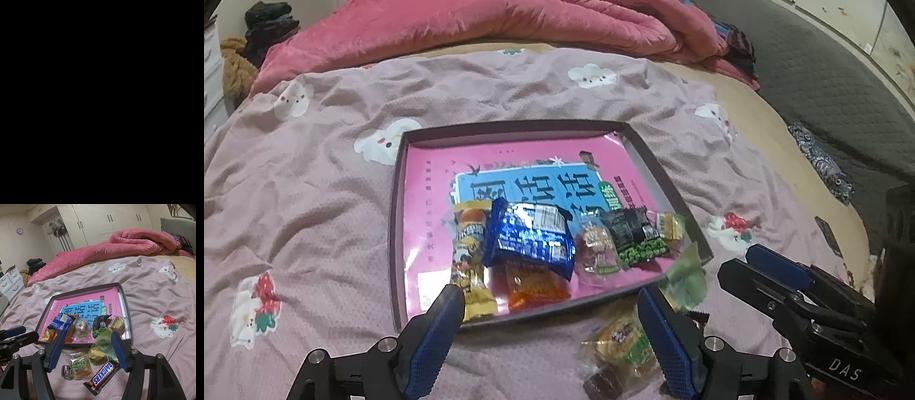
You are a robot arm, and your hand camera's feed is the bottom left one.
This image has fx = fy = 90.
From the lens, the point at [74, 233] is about 196.1 cm away.
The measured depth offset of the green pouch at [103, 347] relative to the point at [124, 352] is 10.5 cm.
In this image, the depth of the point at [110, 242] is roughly 86.7 cm.
